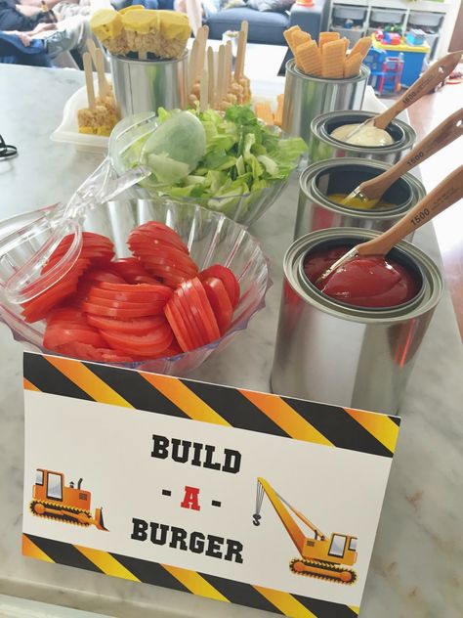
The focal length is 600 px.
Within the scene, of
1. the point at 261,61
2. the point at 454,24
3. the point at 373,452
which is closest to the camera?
the point at 373,452

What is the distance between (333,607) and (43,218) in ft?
1.75

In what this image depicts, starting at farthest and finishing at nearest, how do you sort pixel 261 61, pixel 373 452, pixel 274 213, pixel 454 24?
pixel 454 24 → pixel 261 61 → pixel 274 213 → pixel 373 452

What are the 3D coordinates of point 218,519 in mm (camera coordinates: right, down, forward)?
(-11, 172, 489)

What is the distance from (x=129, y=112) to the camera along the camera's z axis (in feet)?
3.95

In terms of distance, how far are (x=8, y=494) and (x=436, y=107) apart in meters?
4.23

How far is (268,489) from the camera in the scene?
48 centimetres

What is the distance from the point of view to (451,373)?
735mm

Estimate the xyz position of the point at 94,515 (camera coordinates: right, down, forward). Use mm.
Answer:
(-116, 174, 506)

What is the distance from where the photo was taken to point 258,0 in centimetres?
475

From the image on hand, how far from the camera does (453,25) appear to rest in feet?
16.1

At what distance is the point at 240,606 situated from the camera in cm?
50

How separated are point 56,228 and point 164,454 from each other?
0.33 m

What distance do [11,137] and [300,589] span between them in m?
1.10

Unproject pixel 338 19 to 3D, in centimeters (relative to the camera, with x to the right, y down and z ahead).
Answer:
(90, -245, 507)

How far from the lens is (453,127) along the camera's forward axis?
0.73 m

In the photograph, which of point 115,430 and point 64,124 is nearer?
point 115,430

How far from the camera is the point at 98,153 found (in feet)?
3.96

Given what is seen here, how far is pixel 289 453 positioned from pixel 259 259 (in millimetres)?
299

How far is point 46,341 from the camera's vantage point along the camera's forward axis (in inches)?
22.8

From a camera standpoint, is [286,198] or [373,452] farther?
[286,198]

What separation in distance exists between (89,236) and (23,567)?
0.34m

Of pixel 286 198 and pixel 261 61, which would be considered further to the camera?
pixel 261 61
